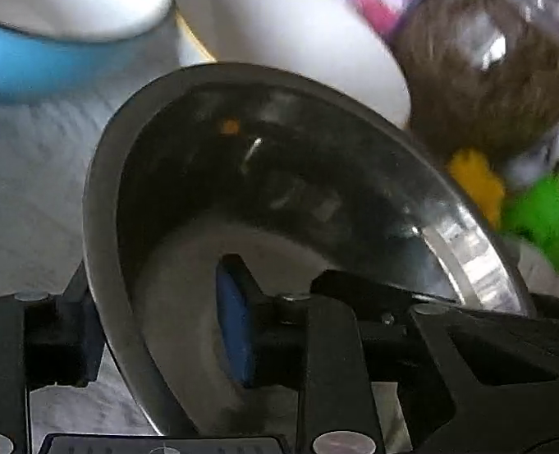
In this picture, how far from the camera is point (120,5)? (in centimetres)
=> 29.0
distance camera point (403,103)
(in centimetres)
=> 34.1
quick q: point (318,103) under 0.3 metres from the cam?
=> Yes
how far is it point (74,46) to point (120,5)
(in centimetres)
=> 8.4
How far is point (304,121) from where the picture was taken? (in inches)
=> 7.8
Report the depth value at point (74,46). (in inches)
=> 8.6
